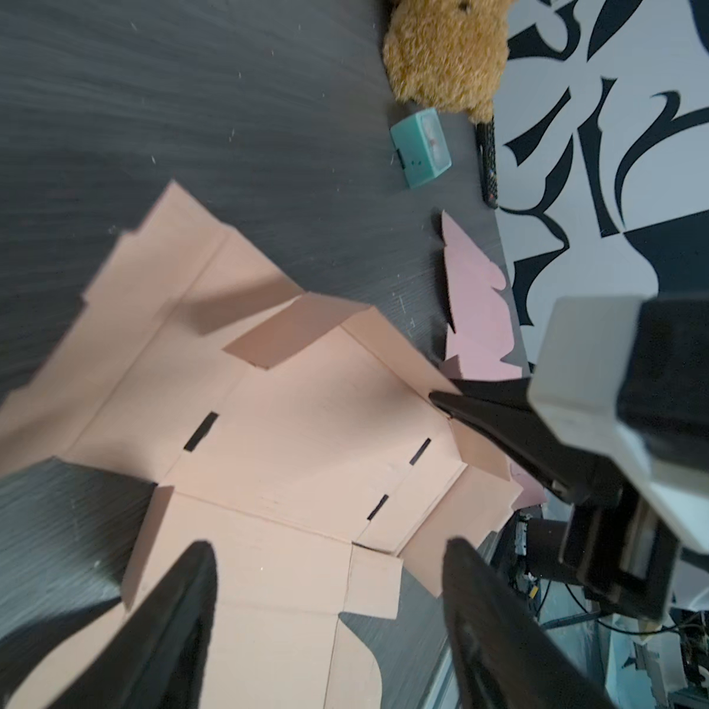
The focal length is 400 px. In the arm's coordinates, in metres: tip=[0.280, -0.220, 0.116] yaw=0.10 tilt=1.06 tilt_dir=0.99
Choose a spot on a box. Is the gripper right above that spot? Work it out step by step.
Box: at (223, 385)
Going straight down, the gripper lands at: (127, 525)
Error right in the picture ≈ 0.022 m
Error up in the picture ≈ 0.053 m
Picture right, in the arm's axes = (cos(yaw), sin(yaw)) = (cos(0.10), sin(0.10)) = (0.995, 0.100)
Picture up, in the arm's axes = (-sin(yaw), cos(yaw)) = (-0.100, 0.995)
Move = error right * picture right + error up * picture up = 0.022 * (0.995, 0.100) + 0.053 * (-0.100, 0.995) = (0.017, 0.055) m
Target = tip + move = (0.280, -0.220) + (0.017, 0.055) = (0.297, -0.165) m
Distance to move = sqrt(0.017^2 + 0.055^2) = 0.058 m
Lined up (within 0.02 m)? 0.058 >= 0.02, so no
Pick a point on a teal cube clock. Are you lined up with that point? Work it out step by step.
Teal cube clock: at (415, 134)
Going straight down, the gripper lands at: (127, 525)
Error right in the picture ≈ 0.220 m
Error up in the picture ≈ 0.307 m
Picture right, in the arm's axes = (cos(yaw), sin(yaw)) = (cos(0.10), sin(0.10)) = (0.995, 0.100)
Picture up, in the arm's axes = (-sin(yaw), cos(yaw)) = (-0.100, 0.995)
Move = error right * picture right + error up * picture up = 0.220 * (0.995, 0.100) + 0.307 * (-0.100, 0.995) = (0.188, 0.327) m
Target = tip + move = (0.280, -0.220) + (0.188, 0.327) = (0.468, 0.107) m
Distance to move = sqrt(0.188^2 + 0.327^2) = 0.377 m
Lined up (within 0.02 m)? 0.377 >= 0.02, so no
